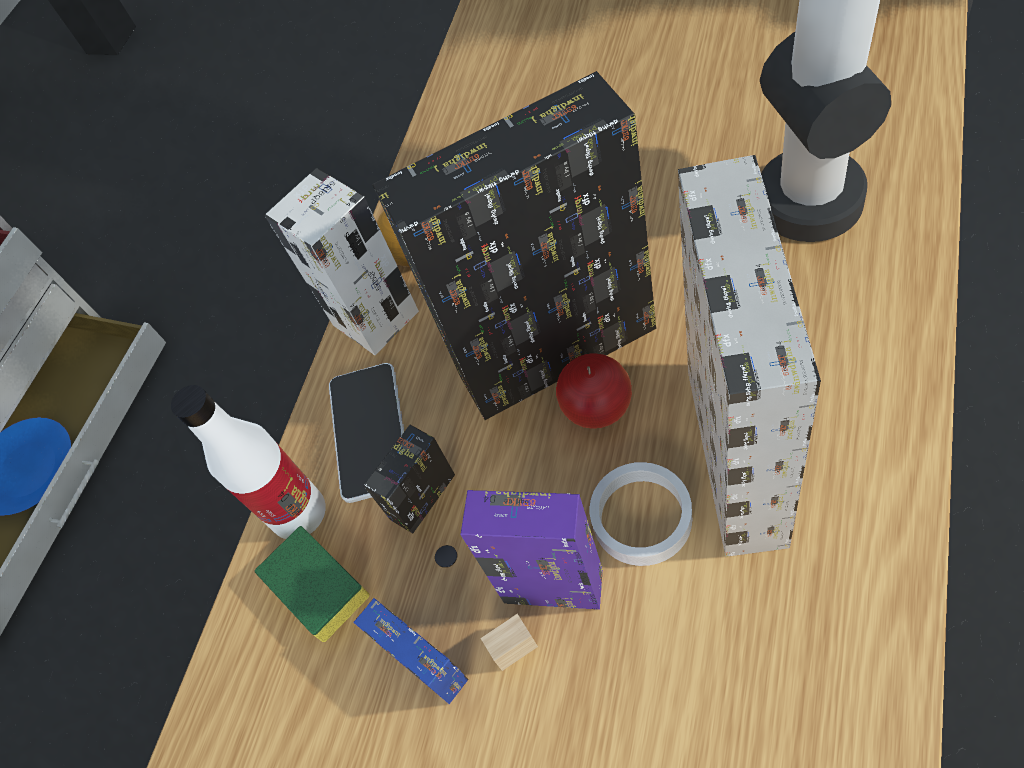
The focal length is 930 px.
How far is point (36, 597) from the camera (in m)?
1.908
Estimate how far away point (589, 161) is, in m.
0.737
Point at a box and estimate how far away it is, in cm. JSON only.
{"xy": [534, 547], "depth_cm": 71.3}
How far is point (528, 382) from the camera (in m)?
0.939
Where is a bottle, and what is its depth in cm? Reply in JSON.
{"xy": [251, 465], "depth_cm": 80.7}
